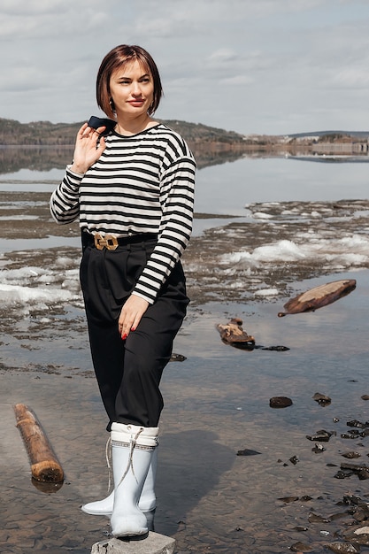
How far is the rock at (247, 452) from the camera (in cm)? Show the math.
Endpoints: (236, 453), (261, 453)
Real size ≈ 15.4 cm
Size in pixels = 261 − 236 = 25 px
Focal length ≈ 900 px
Depth = focal length × real size / size in pixels = 900 × 15.4 / 25 = 554.4 cm
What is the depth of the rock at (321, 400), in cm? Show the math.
Endpoints: (313, 395), (330, 403)
Real size ≈ 14.2 cm
Size in pixels = √((330 − 313)² + (403 − 395)²) = 19 px
Depth = focal length × real size / size in pixels = 900 × 14.2 / 19 = 672.6 cm
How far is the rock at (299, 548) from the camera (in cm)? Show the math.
Endpoints: (289, 548), (312, 548)
Real size ≈ 10.7 cm
Size in pixels = 312 − 289 = 23 px
Depth = focal length × real size / size in pixels = 900 × 10.7 / 23 = 418.7 cm
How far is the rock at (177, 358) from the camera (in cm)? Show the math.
Endpoints: (170, 357), (186, 359)
Real size ≈ 14.0 cm
Size in pixels = √((186 − 170)² + (359 − 357)²) = 16 px
Depth = focal length × real size / size in pixels = 900 × 14.0 / 16 = 787.5 cm
